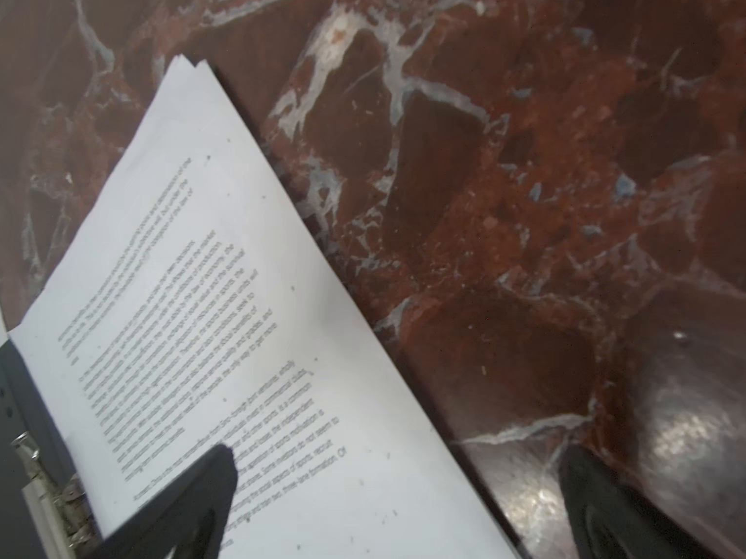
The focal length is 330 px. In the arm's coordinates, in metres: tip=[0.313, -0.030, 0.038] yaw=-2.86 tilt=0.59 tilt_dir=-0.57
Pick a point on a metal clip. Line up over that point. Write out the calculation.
Metal clip: pixel (65, 500)
Spot straight below the gripper: (421, 417)
Error right in the picture ~ -0.233 m
Error up in the picture ~ -0.087 m
Picture right, in the arm's axes = (cos(yaw), sin(yaw)) = (cos(-2.86), sin(-2.86)) = (-0.961, -0.278)
Picture up, in the arm's axes = (-sin(yaw), cos(yaw)) = (0.278, -0.961)
Move = error right * picture right + error up * picture up = -0.233 * (-0.961, -0.278) + (-0.087) * (0.278, -0.961) = (0.200, 0.148) m
Goal = tip + move = (0.313, -0.030) + (0.200, 0.148) = (0.513, 0.118) m
Distance to move = sqrt(0.200**2 + 0.148**2) = 0.249 m
Lined up before moving (within 0.02 m)? 0.249 >= 0.02, so no
